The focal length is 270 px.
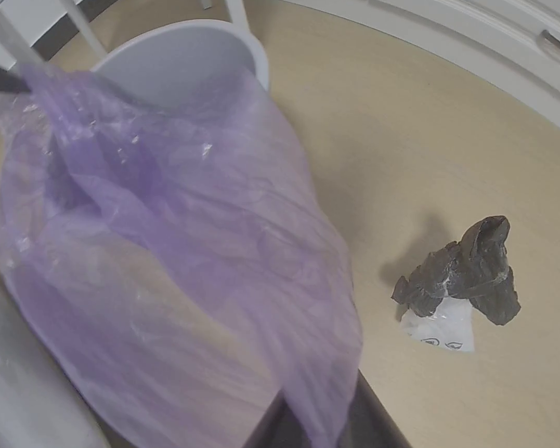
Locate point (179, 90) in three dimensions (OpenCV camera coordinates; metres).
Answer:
(-0.127, -0.163, 0.308)

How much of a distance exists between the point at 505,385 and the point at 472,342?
4.52 inches

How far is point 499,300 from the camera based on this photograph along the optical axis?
182 millimetres

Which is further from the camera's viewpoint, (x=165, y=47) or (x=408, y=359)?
(x=408, y=359)

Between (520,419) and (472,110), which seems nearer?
(520,419)

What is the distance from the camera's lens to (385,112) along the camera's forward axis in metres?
0.44

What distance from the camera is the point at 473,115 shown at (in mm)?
415

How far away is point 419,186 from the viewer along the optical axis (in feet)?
1.27

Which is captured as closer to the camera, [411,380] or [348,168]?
[411,380]

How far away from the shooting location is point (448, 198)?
374mm

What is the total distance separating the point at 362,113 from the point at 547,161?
38.5 cm

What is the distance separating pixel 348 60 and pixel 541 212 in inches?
18.91

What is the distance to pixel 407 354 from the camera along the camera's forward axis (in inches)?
12.44

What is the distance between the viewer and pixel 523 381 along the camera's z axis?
0.869ft

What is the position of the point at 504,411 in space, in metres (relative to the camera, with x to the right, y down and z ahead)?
(0.317, 0.281, 0.258)

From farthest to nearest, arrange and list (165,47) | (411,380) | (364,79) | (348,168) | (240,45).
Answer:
(364,79) → (348,168) → (411,380) → (165,47) → (240,45)

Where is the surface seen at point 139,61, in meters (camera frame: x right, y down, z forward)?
(-0.161, -0.178, 0.259)

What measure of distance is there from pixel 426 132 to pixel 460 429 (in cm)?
48.2

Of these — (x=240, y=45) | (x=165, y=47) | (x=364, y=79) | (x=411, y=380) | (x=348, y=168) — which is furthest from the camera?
(x=364, y=79)

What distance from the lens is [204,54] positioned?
0.26 meters

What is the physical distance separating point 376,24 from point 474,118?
0.32 metres

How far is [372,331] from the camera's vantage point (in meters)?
0.33

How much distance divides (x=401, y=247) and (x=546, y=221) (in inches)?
11.32
